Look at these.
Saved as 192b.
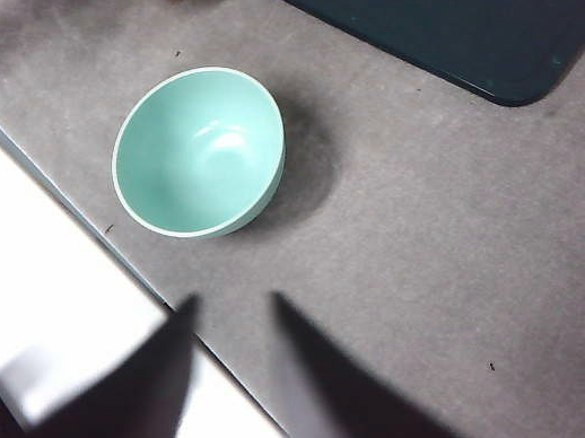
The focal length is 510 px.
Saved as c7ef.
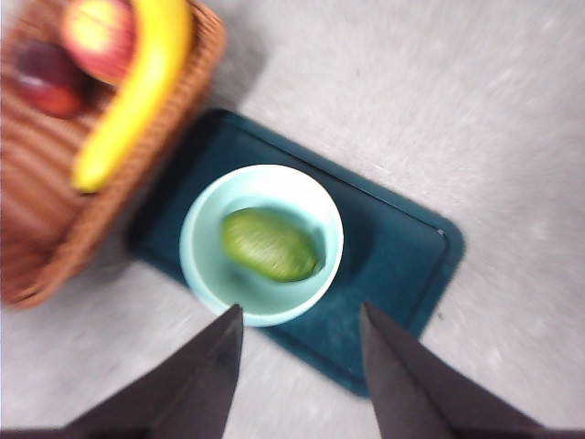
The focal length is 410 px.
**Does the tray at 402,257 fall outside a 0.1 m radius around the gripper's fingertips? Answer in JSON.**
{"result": true}

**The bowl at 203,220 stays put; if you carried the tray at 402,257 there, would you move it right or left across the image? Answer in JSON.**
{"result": "left"}

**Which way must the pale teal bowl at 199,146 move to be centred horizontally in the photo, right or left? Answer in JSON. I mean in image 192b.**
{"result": "right"}

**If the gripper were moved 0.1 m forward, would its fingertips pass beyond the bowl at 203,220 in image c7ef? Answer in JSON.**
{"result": false}

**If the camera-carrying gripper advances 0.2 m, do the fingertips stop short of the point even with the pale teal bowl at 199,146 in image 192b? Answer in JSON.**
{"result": true}

